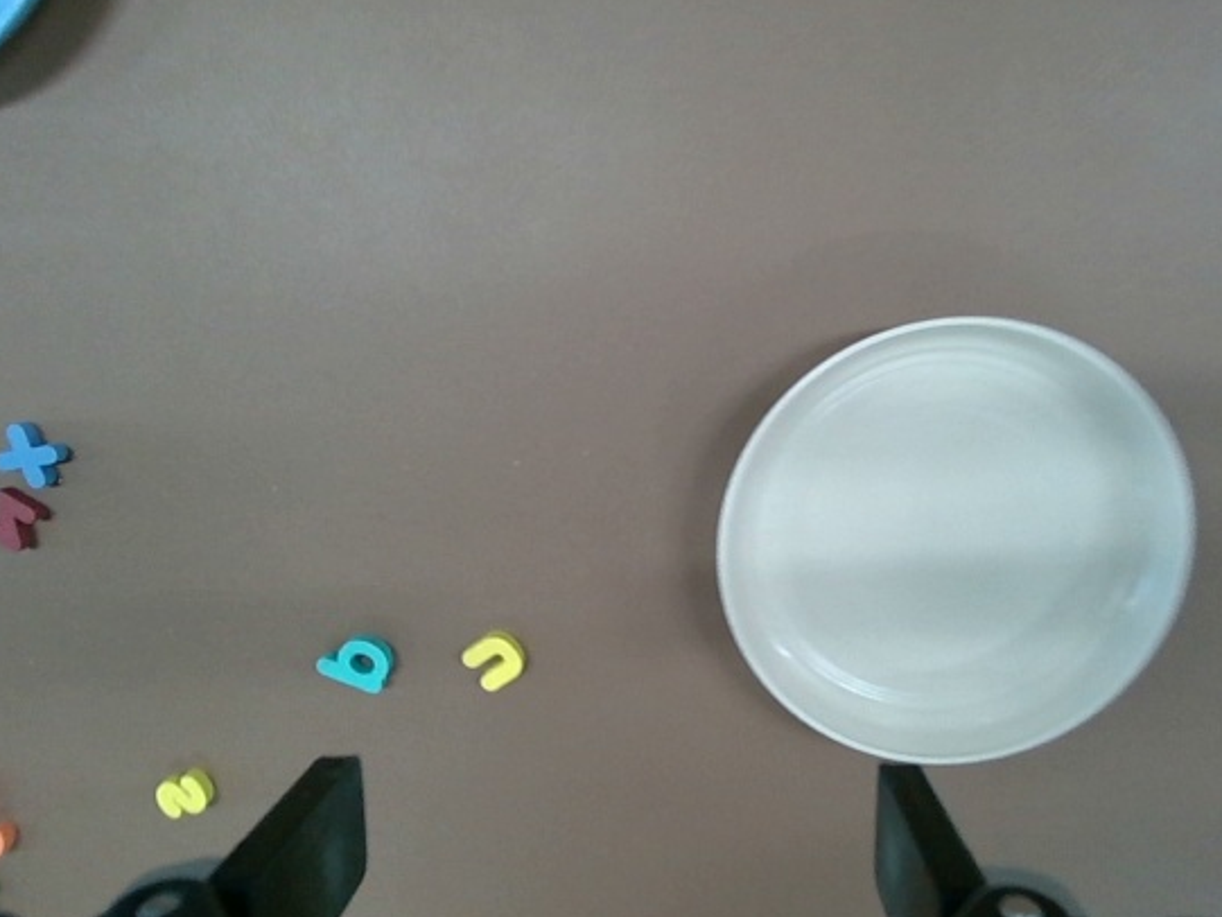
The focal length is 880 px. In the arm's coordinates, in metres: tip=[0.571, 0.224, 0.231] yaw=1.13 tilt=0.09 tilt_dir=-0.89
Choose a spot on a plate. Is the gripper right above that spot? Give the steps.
Plate: pixel (954, 556)
Spot straight below the gripper: (677, 493)
Error right in the image ≈ 0.124 m
Error up in the image ≈ -0.029 m
Image right, in the arm's axes = (cos(yaw), sin(yaw)) = (cos(1.13), sin(1.13)) = (0.427, 0.904)
Image up, in the arm's axes = (-sin(yaw), cos(yaw)) = (-0.904, 0.427)
Move = error right × image right + error up × image up = 0.124 × (0.427, 0.904) + (-0.029) × (-0.904, 0.427) = (0.079, 0.100) m
Target = tip + move = (0.571, 0.224) + (0.079, 0.100) = (0.650, 0.324) m
Distance to move = √(0.079² + 0.100²) = 0.127 m
Lined up (within 0.02 m)? 0.127 ≥ 0.02, so no
